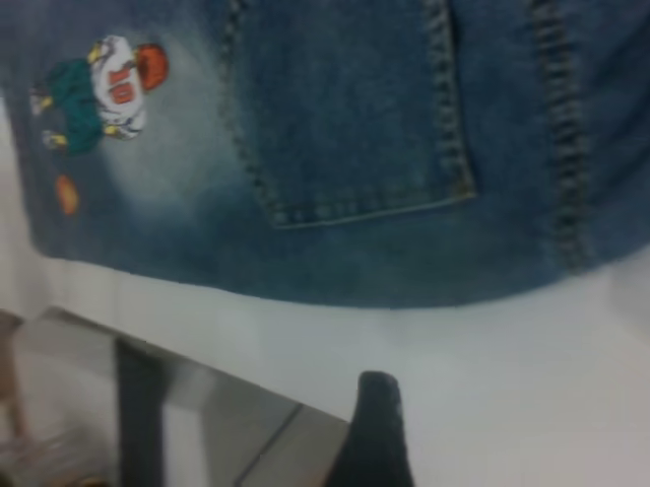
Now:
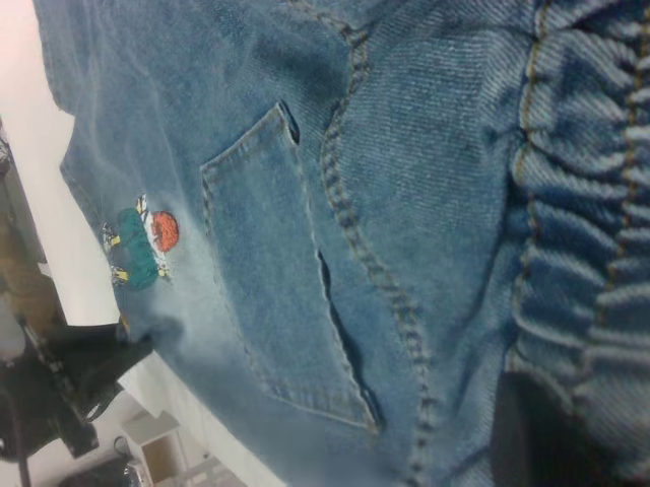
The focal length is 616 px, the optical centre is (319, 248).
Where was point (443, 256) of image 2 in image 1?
out of view
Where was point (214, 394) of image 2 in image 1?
[177, 251]
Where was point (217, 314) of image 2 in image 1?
[213, 149]
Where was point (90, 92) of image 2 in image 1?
out of view
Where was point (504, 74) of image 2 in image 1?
out of view
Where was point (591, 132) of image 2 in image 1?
out of view
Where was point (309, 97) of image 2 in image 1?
out of view
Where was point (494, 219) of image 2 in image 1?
out of view
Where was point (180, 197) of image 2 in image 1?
[194, 14]
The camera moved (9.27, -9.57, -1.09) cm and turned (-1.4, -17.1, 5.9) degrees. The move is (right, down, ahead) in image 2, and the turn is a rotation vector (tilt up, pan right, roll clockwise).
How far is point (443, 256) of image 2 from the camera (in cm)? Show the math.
Match in image 1: out of view, so can't triangulate
Estimated depth ≈ 14.8 cm
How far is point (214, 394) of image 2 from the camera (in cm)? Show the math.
Match in image 1: (177, 251)
Lens distortion: small
Corrected for the turn = (177, 251) rotated by (1.4, 17.1, -5.9) degrees = (363, 241)
Shift in y = 241 − 394 = -153 px
Pixels from centre = 241 − 248 = -7 px
Depth = (focal length × move down − pixels from centre × move ahead) / shift = (616 × (-9.57) − (-7) × (-1.09)) / (-153) = (-5895.12 − 7.63) / (-153) = -5902.75 / (-153) = 38.6 cm
